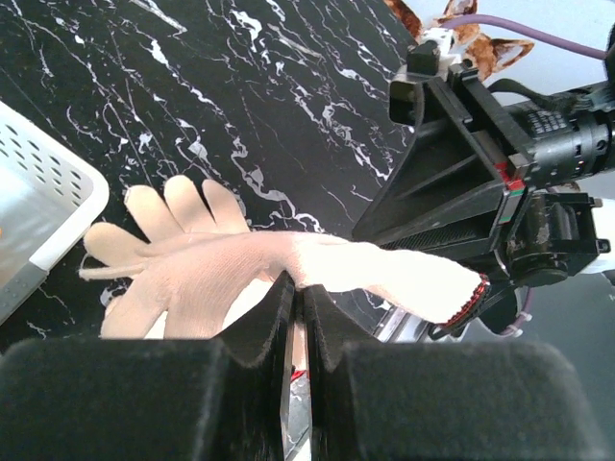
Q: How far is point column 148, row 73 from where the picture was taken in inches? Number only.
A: 14.2
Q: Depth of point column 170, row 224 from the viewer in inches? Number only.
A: 12.7
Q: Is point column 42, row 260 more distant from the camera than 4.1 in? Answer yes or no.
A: Yes
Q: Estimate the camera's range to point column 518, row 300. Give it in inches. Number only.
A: 20.1
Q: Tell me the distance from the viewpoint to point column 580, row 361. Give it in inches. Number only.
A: 20.9
